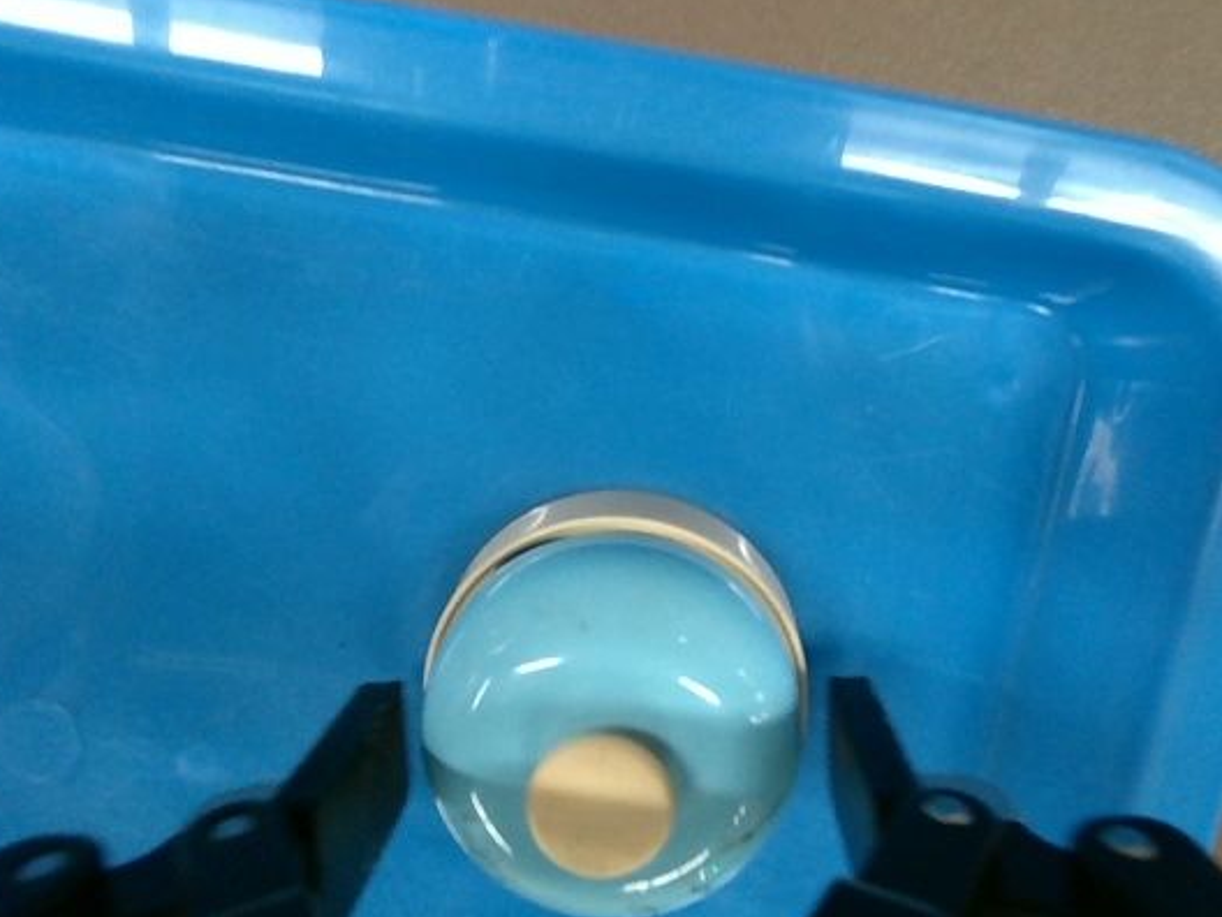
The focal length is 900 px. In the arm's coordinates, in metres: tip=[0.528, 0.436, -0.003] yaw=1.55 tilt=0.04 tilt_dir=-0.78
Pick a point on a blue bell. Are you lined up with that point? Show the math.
Blue bell: pixel (616, 719)
Where the gripper would land: (615, 709)
Gap right in the image ≈ 0.004 m
Gap up in the image ≈ 0.021 m
Image right, in the arm's axes = (cos(yaw), sin(yaw)) = (cos(1.55), sin(1.55)) = (0.021, 1.000)
Image up, in the arm's axes = (-sin(yaw), cos(yaw)) = (-1.000, 0.021)
Move = gap right × image right + gap up × image up = 0.004 × (0.021, 1.000) + 0.021 × (-1.000, 0.021) = (-0.021, 0.004) m
Goal = tip + move = (0.528, 0.436) + (-0.021, 0.004) = (0.507, 0.440) m
Distance to move = √((-0.021)² + 0.004²) = 0.021 m
Lined up (within 0.02 m)? 0.021 ≥ 0.02, so no
